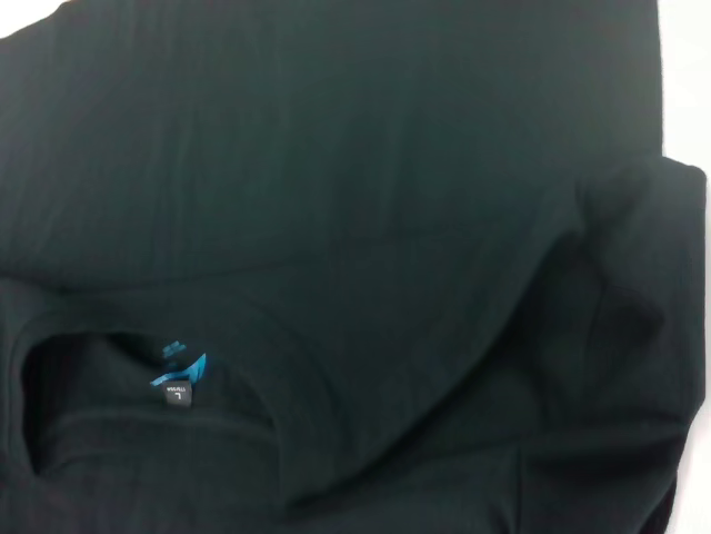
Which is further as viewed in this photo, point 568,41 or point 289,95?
point 289,95

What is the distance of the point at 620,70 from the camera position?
0.294m

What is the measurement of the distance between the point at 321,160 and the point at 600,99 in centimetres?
13.8

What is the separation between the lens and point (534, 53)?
1.036 feet

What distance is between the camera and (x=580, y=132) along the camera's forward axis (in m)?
0.297

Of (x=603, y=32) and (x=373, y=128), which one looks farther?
(x=373, y=128)

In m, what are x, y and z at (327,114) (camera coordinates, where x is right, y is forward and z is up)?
(-0.019, 0.363, 0.084)

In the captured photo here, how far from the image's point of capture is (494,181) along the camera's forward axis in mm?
314

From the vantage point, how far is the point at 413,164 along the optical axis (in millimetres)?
330

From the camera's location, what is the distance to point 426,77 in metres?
0.342

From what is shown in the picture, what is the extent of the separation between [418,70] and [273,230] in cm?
11.0

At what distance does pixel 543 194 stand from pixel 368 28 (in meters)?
0.139

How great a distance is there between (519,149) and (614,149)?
0.042m

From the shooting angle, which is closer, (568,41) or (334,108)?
(568,41)

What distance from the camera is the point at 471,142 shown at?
1.060ft

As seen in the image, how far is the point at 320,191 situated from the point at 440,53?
0.092 meters

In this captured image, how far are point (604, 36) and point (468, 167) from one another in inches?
3.20

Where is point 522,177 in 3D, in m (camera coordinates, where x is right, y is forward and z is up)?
(0.074, 0.309, 0.042)

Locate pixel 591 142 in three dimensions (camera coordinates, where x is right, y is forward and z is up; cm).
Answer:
(10.0, 29.4, 5.5)

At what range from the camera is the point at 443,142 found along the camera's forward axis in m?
0.328

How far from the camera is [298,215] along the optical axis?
344mm
